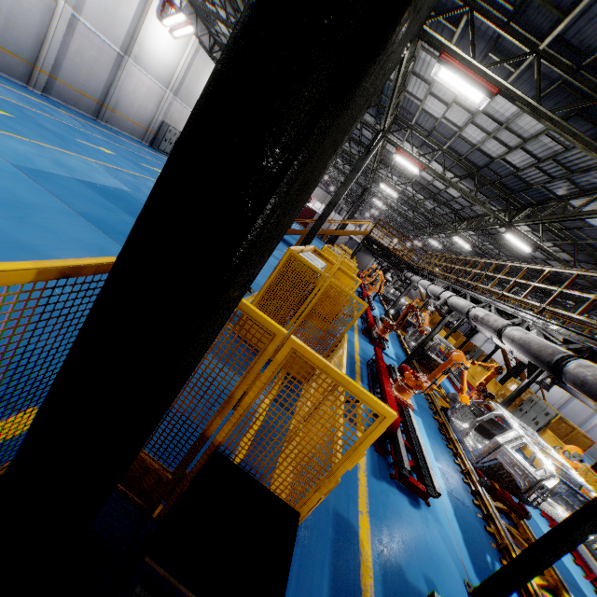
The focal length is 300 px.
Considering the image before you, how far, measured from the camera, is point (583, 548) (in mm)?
7406

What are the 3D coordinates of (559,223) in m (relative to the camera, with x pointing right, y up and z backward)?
(11.93, 3.44, -13.66)

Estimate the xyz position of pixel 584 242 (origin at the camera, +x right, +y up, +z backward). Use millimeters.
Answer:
(13020, 2570, -13594)

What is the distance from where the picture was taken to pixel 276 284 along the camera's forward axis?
6.40m

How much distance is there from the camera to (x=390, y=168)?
861 inches

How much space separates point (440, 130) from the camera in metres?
13.2

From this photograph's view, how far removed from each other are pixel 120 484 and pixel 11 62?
1988cm

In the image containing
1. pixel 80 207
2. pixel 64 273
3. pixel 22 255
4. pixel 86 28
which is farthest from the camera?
pixel 86 28

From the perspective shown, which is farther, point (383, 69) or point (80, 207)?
point (80, 207)

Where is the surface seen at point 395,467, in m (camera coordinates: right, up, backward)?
(1.89, -3.31, -5.84)

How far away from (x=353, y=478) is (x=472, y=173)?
590 inches

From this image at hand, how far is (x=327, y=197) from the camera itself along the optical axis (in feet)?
194

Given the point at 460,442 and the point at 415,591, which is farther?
the point at 460,442

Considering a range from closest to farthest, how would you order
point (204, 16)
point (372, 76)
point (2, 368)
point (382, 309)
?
point (372, 76), point (2, 368), point (204, 16), point (382, 309)

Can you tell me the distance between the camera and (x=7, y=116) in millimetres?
9461

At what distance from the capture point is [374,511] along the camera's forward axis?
4602 mm

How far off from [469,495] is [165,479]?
7.35m

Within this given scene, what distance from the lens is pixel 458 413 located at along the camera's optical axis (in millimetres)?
9562

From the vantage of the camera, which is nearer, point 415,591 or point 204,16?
point 415,591

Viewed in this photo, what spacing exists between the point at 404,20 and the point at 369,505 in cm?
559

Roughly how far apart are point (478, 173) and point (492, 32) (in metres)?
7.80

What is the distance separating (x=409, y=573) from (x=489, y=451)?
4379 mm

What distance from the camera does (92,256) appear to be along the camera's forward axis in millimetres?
5773
